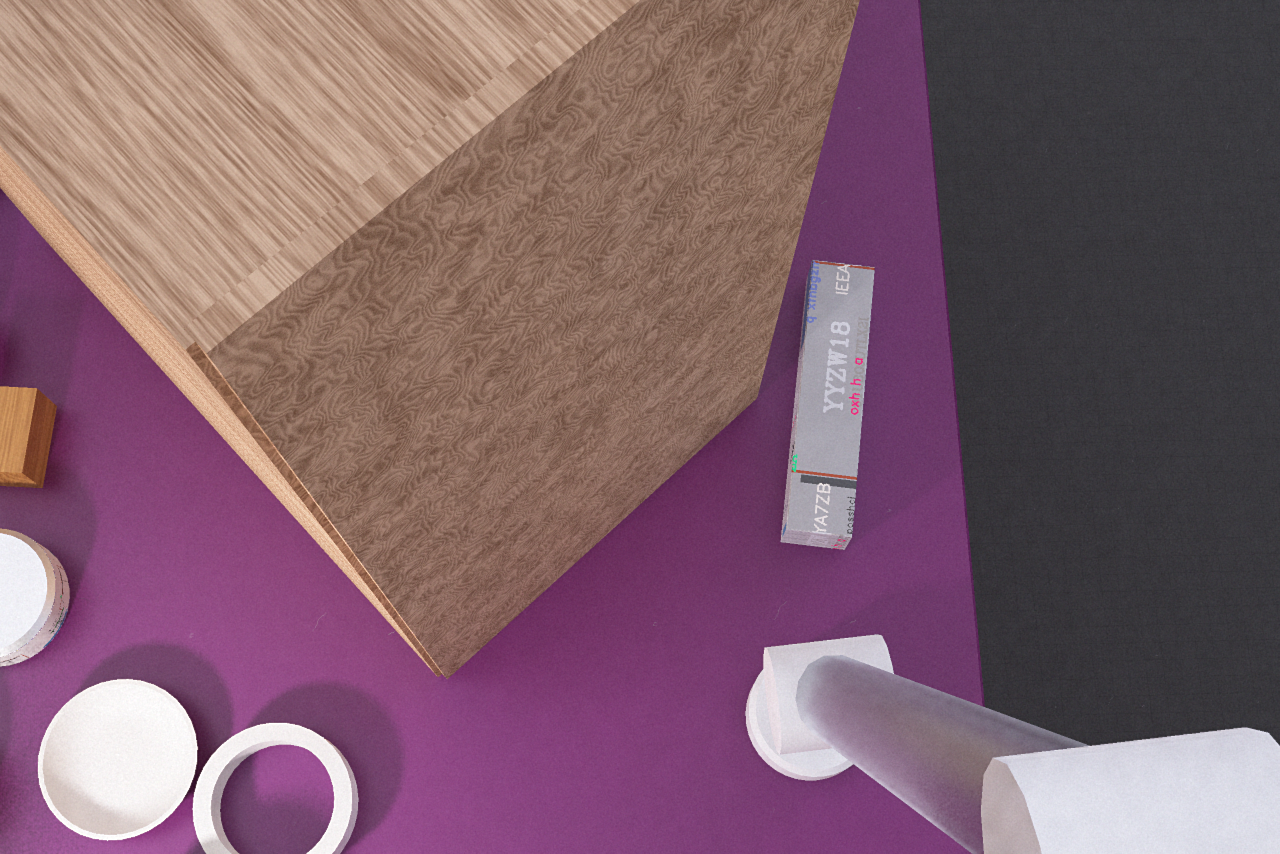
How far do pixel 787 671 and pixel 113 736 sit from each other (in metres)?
0.44

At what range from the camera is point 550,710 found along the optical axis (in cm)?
100.9

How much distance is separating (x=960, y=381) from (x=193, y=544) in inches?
45.71

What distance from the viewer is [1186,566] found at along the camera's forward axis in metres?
1.89

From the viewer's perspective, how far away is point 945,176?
2043mm

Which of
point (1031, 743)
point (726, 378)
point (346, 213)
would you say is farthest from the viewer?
point (726, 378)

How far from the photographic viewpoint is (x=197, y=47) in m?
0.46

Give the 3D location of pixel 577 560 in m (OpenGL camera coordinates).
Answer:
(-0.041, -0.088, -1.037)

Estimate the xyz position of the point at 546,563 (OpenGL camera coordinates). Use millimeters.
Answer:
(-58, -84, -970)

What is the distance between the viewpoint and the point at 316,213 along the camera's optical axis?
0.44 m

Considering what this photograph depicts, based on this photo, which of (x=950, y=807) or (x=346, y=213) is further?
(x=950, y=807)

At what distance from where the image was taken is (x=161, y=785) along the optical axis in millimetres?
988

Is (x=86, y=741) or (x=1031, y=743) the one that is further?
(x=86, y=741)

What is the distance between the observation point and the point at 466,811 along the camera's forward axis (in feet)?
3.25

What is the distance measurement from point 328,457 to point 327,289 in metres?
0.12

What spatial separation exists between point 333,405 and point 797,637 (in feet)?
1.84

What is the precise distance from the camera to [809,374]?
3.409 feet
